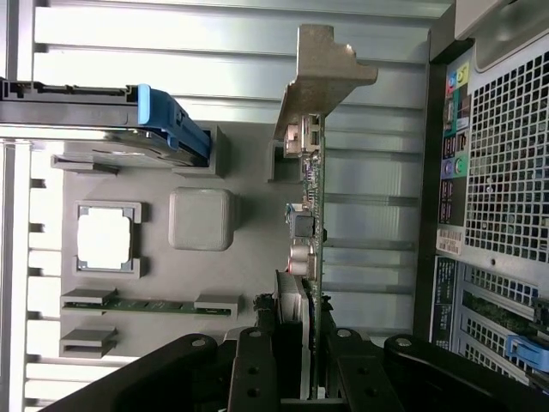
A string stretched from the narrow memory stick at pixel <146, 305> to the square processor at pixel <105, 238> would measure 66 mm.
The camera's distance to the narrow memory stick at pixel <146, 305> comes out to 284 mm.
Between the square processor at pixel <105, 238> and the blue-tabbed carrier at pixel <174, 129>, the nearer to the camera turns out to be the blue-tabbed carrier.
From the viewpoint of this photo, the point at <143, 296> is 296 mm away.
Measured from the camera, the point at <433, 132> is 281 mm away.
The depth of the point at <93, 227> is 279 mm.
The blue-tabbed carrier at pixel <174, 129> lies at a distance from the point at <433, 132> of about 219 mm.
The camera is separated from the point at <405, 30> by 293 mm.
